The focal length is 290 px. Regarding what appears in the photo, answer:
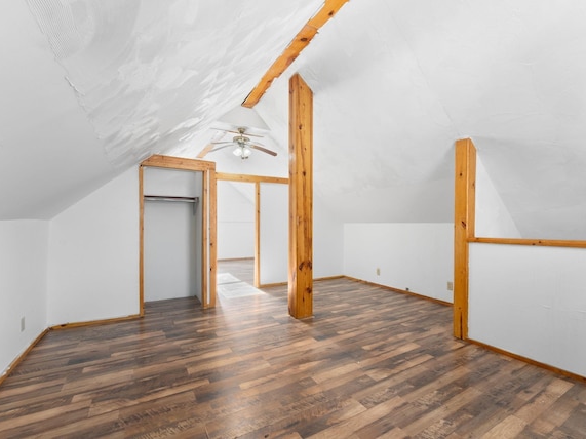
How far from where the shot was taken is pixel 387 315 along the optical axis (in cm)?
335

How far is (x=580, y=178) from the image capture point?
226 centimetres

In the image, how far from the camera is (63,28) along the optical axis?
0.64 metres

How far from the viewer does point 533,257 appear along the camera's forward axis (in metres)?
2.20

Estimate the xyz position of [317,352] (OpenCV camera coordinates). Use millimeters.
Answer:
(213, 1123, 2438)

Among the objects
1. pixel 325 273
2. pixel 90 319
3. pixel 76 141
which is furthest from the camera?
pixel 325 273

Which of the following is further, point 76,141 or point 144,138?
point 144,138

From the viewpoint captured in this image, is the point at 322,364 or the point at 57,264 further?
the point at 57,264

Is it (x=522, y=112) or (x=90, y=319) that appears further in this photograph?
(x=90, y=319)

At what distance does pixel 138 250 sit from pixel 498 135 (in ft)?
12.6

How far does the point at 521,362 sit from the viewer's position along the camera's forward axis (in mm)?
2212

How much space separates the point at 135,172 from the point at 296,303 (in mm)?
2366

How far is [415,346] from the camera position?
2.52m

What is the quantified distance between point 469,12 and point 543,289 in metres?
2.09

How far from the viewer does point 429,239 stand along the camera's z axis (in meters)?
4.02

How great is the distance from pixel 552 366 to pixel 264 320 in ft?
8.34

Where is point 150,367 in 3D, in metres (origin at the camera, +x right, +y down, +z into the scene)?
(-1.07, 1.12, 2.23)

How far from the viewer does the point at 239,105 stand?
459 cm

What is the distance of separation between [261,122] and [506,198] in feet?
11.9

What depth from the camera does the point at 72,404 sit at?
1814 mm

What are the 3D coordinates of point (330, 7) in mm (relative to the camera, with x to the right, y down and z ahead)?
(317, -1740, 2364)

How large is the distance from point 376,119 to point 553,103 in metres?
1.52

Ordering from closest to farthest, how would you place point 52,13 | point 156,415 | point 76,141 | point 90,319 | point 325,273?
point 52,13 → point 76,141 → point 156,415 → point 90,319 → point 325,273
